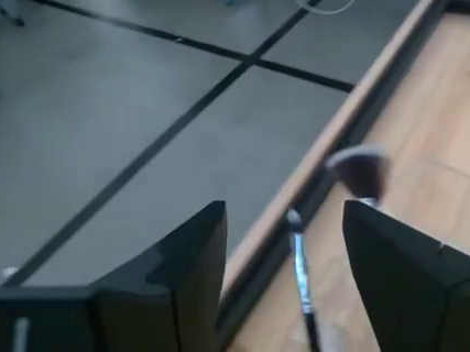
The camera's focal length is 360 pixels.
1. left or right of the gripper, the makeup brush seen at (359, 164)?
Right.
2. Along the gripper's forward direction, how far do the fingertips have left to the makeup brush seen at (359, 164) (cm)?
~9.5 cm.
